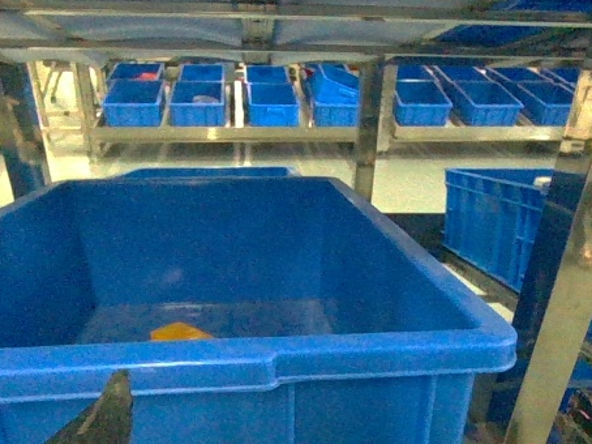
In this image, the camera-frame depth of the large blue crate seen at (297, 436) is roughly 25cm.
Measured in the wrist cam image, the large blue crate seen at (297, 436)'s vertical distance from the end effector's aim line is 11cm down.
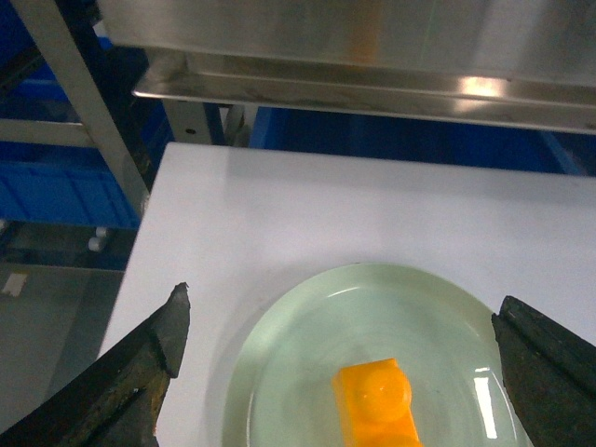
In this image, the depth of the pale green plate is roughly 24cm.
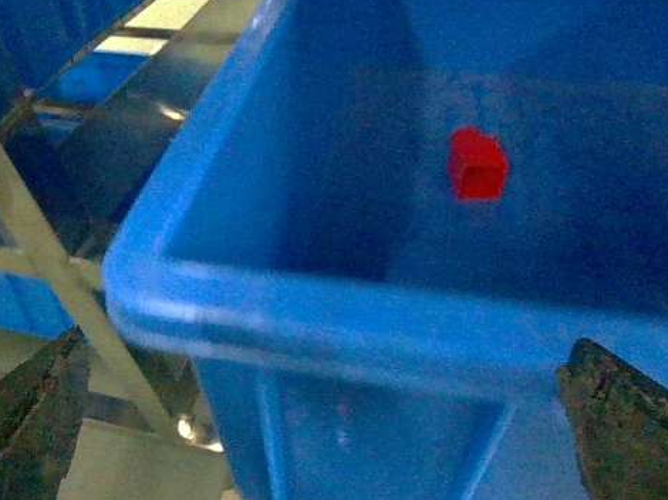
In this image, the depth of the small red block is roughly 40cm.
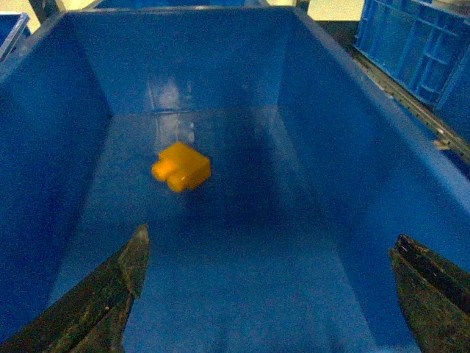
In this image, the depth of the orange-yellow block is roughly 39cm.
